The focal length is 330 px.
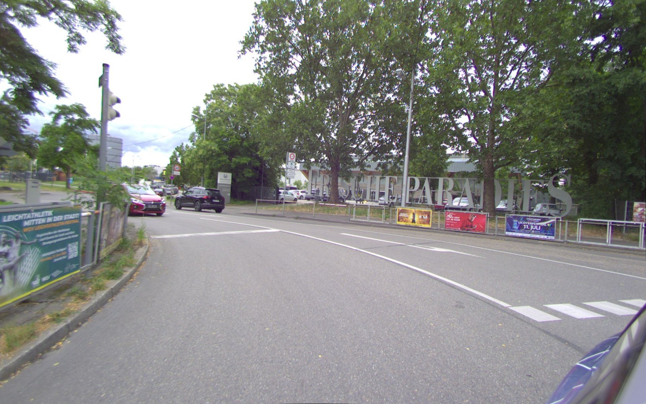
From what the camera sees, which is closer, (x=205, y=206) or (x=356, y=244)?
(x=356, y=244)

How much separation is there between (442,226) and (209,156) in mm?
24172

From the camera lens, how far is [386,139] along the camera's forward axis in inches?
1207

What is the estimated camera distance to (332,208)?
997 inches

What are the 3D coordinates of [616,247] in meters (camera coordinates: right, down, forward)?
(11.16, 1.77, 12.53)

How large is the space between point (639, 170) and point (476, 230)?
7.34 metres

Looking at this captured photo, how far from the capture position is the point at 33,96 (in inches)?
361

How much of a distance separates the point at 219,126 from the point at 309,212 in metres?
15.6

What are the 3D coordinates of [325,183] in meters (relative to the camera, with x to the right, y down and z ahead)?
(0.63, -1.31, 31.19)

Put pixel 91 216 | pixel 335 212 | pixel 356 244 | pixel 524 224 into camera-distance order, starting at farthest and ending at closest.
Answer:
pixel 335 212, pixel 524 224, pixel 356 244, pixel 91 216

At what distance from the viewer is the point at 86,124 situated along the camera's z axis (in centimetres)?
5069

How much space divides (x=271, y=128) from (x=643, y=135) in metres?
21.5

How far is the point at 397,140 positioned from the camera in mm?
28493

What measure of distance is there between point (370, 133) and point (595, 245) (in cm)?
1897

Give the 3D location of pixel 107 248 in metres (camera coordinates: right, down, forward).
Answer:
(-3.60, 0.83, 5.69)

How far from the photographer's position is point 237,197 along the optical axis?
3814 centimetres

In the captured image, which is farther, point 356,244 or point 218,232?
point 218,232

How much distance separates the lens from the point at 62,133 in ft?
161

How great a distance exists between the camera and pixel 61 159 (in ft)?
163

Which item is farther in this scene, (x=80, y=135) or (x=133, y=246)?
(x=80, y=135)

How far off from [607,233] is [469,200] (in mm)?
10232

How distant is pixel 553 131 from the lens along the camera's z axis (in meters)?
17.6

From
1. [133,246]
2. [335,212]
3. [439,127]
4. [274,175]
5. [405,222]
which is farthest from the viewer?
[274,175]
